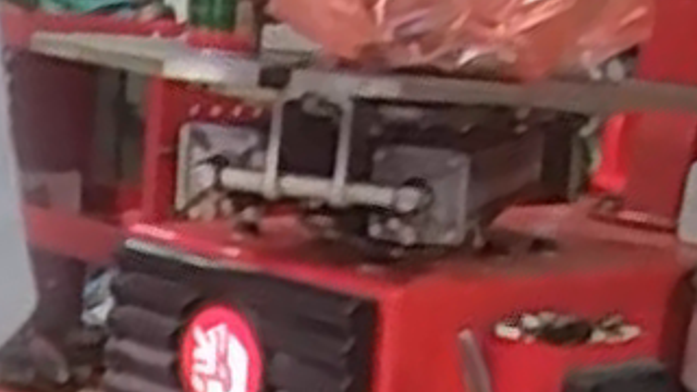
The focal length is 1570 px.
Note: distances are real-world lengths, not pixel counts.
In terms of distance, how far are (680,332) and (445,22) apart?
0.39m

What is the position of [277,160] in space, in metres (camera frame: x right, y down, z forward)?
(-0.054, -0.027, 1.194)

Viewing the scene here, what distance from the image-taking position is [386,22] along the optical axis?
1187 millimetres

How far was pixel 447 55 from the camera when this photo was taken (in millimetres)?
1141

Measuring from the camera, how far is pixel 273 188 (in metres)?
1.19

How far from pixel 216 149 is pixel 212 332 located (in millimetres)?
159

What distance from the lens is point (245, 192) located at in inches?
47.61

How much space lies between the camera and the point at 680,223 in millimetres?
1501

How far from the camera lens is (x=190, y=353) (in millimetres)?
1310

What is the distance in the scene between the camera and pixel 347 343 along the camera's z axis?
1183 millimetres

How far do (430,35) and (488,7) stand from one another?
0.05 meters

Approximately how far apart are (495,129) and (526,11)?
0.19 meters

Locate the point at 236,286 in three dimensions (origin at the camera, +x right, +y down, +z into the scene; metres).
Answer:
(-0.093, 0.075, 1.290)

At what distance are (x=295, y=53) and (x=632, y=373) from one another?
38.1 cm

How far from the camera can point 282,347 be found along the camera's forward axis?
123.9 centimetres

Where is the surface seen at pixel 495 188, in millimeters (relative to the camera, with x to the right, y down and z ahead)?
(127, -7, 1357)

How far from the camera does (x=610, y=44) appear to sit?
1.20 metres

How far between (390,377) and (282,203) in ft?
0.53
